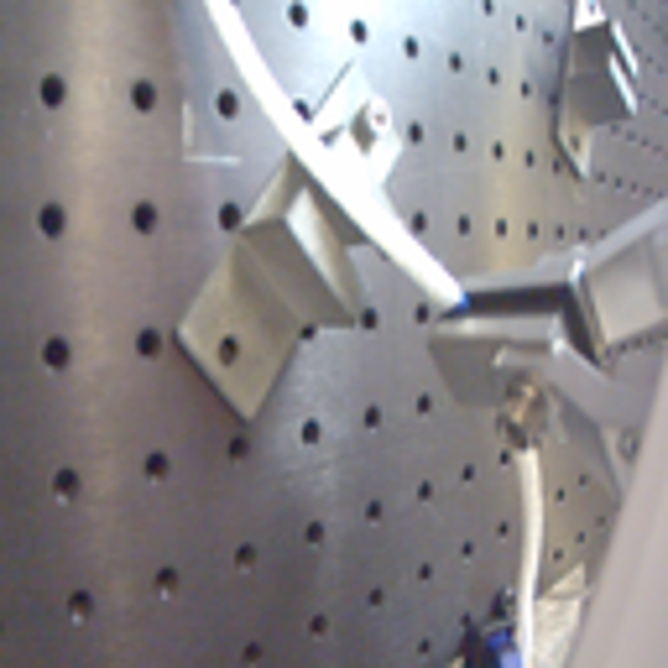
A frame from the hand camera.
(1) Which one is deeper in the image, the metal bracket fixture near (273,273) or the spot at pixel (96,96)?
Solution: The metal bracket fixture near (273,273), it's more distant.
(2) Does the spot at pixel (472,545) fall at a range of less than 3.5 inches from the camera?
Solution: Nope.
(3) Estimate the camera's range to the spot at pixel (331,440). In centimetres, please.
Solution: It's about 17.2 centimetres away.
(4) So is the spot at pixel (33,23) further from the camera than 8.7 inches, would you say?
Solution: Nope.
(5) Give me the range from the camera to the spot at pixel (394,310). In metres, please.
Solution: The spot at pixel (394,310) sits about 0.187 metres away.
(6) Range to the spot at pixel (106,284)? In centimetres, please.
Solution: I'd estimate 12.9 centimetres.
